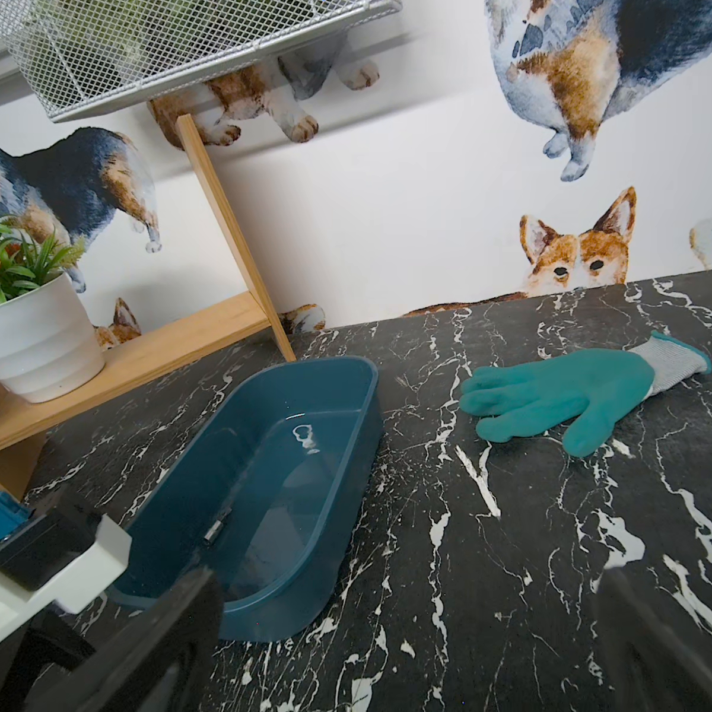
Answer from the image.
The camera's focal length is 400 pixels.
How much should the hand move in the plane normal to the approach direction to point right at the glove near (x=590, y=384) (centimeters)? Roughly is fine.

right: 17 cm and down: 10 cm

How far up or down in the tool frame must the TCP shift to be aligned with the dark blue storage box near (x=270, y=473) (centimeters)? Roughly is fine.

down: 19 cm

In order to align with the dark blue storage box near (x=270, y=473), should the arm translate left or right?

left

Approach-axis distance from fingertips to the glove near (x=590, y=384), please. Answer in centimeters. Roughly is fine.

26 cm

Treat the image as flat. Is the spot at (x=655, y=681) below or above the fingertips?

below

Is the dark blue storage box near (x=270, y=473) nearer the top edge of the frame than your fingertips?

yes

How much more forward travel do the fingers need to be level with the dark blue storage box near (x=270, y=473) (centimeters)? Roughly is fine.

25 cm

